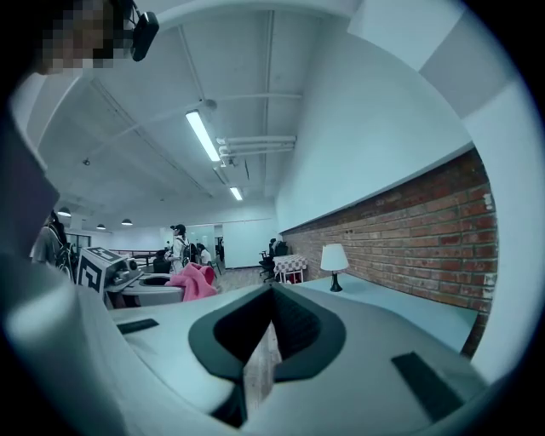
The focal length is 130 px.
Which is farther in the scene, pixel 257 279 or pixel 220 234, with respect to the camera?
pixel 220 234

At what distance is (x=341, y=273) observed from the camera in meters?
1.173

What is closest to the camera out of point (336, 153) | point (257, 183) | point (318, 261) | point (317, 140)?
point (336, 153)

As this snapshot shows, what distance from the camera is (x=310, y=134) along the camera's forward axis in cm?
136.1

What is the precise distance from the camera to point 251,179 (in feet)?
12.409

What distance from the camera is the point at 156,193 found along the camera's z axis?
3832 mm

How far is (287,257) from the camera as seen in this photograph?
2635 millimetres

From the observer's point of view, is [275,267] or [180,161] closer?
[275,267]

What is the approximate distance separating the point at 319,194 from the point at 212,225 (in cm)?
465.0

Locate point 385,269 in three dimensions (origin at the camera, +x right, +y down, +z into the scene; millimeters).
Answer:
(787, 370, 679)

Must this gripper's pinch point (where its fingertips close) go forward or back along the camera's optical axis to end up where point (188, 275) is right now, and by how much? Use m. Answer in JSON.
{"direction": "forward", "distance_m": 0.063}

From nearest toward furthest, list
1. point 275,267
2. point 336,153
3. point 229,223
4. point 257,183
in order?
point 336,153, point 275,267, point 257,183, point 229,223

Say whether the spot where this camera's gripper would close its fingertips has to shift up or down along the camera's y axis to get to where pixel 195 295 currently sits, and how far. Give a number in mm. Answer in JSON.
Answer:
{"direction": "down", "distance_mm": 60}

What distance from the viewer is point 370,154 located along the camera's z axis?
61.4 centimetres

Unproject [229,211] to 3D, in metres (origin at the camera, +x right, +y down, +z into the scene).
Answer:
(-1.728, -0.191, 5.081)

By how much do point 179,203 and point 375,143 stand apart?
618.6 centimetres

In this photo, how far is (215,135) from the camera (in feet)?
6.355

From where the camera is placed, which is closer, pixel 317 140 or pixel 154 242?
pixel 317 140

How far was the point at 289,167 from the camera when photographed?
2513 mm

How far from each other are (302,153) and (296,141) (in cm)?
34.4

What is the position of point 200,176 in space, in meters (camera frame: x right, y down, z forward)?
(-2.139, -1.191, 3.473)

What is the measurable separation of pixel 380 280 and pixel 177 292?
114.5 centimetres

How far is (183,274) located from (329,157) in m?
1.300

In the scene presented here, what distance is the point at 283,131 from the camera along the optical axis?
2.036 m

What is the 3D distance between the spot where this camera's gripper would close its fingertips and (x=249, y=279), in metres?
3.935

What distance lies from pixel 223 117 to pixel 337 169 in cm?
192.1

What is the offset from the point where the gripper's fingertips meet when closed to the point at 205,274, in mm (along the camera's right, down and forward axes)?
(-99, 41, 76)
